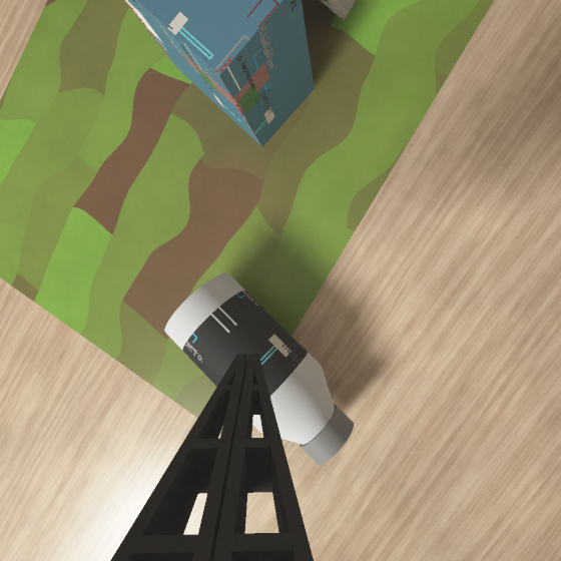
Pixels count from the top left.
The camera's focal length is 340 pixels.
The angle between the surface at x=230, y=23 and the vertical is 90 degrees.
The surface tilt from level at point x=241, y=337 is 28 degrees.
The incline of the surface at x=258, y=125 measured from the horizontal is 90 degrees.
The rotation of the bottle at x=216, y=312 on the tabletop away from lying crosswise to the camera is 44 degrees.
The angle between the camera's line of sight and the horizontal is 80 degrees.
